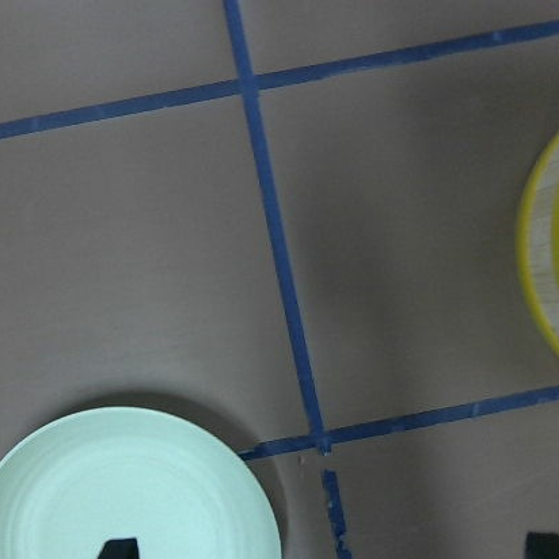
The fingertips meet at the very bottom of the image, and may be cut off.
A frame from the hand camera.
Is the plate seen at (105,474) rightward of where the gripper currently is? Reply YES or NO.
NO.

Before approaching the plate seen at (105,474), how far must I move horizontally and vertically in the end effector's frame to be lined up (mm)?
left 131, then down 70

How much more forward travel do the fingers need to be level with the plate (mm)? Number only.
254

